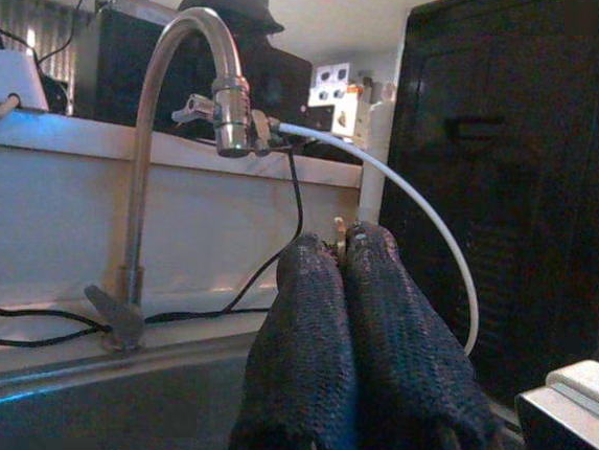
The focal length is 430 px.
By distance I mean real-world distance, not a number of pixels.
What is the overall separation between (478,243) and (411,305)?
1.464 ft

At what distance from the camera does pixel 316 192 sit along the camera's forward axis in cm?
65.4

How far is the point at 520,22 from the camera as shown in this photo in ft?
1.404

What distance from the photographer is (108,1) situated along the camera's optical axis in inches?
21.13

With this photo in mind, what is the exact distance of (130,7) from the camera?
506 millimetres

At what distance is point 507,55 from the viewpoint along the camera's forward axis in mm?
440

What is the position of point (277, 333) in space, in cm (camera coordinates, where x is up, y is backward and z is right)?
(-1.7, -6.5, -0.3)

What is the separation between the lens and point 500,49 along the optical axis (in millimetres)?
446

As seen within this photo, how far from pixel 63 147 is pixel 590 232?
509mm

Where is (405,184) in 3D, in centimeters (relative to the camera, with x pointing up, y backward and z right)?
(3.4, -36.6, 9.2)

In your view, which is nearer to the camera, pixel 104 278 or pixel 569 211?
pixel 569 211

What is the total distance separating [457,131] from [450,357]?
48.1 cm

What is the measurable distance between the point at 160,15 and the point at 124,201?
24.7cm

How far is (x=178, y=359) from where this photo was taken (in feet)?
1.518

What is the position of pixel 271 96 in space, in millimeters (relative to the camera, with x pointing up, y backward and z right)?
(186, -612, -41)

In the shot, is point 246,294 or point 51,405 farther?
point 246,294

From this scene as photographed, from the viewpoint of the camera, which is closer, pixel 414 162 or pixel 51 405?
pixel 51 405

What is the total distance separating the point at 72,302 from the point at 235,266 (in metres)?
0.213

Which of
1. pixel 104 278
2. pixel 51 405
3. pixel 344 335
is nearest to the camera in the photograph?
pixel 344 335

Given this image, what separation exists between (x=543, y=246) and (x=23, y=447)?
20.35 inches

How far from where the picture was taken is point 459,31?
486mm

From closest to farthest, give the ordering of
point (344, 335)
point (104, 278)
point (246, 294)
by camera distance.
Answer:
point (344, 335) → point (104, 278) → point (246, 294)

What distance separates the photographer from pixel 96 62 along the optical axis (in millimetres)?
498
